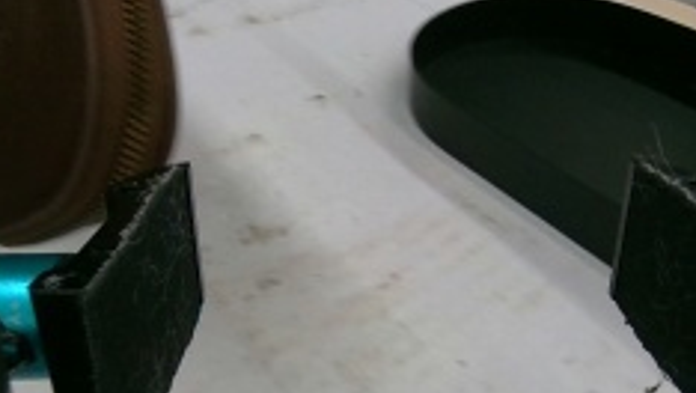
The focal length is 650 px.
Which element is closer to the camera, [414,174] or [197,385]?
[197,385]

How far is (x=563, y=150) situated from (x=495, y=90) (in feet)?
0.207

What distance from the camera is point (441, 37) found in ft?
1.276

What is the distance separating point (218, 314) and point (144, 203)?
163 millimetres

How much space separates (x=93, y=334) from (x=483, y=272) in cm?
20.6

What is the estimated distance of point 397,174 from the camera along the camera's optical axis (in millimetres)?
312

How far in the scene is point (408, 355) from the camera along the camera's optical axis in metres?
0.228

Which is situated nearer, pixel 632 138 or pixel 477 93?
pixel 632 138

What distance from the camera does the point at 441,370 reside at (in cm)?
22.3

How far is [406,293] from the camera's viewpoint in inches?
9.93

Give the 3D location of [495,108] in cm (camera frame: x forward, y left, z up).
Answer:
(35.4, -8.0, 4.7)

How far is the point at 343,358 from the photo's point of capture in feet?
0.749

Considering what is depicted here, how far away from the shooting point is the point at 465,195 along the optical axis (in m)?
0.298

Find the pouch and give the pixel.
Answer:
[31, 49]

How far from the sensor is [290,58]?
41.1 cm

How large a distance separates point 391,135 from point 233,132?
0.083 meters

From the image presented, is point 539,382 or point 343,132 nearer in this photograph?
point 539,382

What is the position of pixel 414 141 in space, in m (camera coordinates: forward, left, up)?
(0.334, -0.035, 0.028)
